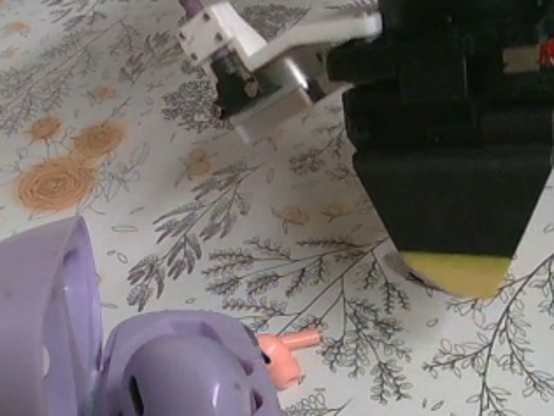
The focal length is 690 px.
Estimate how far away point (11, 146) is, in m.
0.401
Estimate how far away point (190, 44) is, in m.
0.261
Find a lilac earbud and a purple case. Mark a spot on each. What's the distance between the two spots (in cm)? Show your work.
Lilac earbud: at (186, 399), depth ≈ 6.2 cm
Purple case: at (16, 371), depth ≈ 5.7 cm
Gap in the image plane ≈ 1.5 cm
Depth gap = 6.2 − 5.7 = 0.5 cm
Distance = √(gap in the image plane² + depth gap²) = √(1.5² + 0.5²) = 1.6 cm
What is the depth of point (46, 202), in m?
0.358
